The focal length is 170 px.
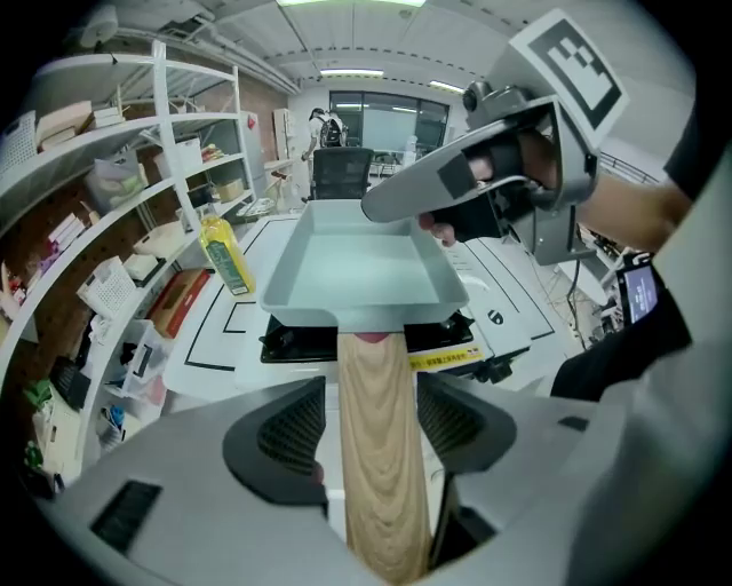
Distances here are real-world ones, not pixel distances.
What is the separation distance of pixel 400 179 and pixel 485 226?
0.101 metres

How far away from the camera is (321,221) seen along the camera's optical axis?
0.826 feet

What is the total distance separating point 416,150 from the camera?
14.006ft

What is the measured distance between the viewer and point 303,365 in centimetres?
14.2

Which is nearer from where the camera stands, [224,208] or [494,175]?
[494,175]

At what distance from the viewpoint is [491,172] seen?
0.077 meters

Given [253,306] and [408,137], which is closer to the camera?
[253,306]

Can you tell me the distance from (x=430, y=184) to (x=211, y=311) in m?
0.407

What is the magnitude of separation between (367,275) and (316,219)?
0.137m

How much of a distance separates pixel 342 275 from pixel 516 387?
1.024 ft

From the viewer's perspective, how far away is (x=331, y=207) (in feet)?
0.795

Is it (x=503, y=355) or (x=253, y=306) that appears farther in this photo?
(x=253, y=306)

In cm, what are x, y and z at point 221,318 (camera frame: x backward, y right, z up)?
(-26.3, -27.6, -4.8)

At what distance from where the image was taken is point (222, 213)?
1.181 meters

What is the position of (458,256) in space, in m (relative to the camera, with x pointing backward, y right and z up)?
(-0.277, 0.154, 0.063)

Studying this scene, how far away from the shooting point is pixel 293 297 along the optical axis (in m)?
0.165

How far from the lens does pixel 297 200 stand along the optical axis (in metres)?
3.032

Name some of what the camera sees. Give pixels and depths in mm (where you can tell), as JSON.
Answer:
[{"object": "stove", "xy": [295, 339], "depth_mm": 159}, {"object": "wooden handle", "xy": [375, 459]}]
